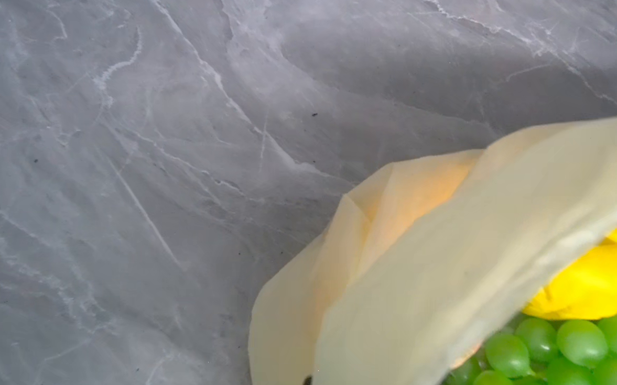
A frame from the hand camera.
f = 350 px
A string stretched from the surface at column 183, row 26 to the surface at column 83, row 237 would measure 126 millimetres.
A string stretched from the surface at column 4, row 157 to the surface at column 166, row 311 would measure 109 millimetres.
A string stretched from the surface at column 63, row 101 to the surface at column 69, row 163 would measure 35 millimetres.
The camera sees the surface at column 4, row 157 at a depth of 184 millimetres.
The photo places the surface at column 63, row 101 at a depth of 196 millimetres.
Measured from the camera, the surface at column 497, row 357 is 154 millimetres away.
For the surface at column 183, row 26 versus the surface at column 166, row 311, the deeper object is the surface at column 183, row 26.
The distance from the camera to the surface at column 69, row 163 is 187 millimetres.
